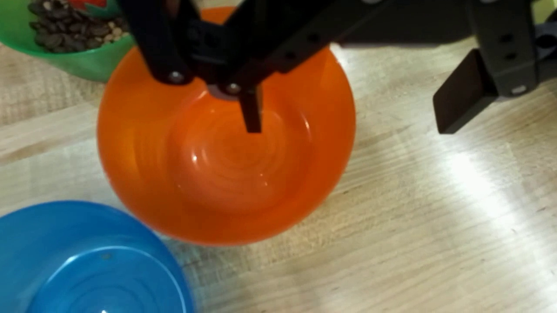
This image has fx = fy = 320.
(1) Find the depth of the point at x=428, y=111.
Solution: 31.4 cm
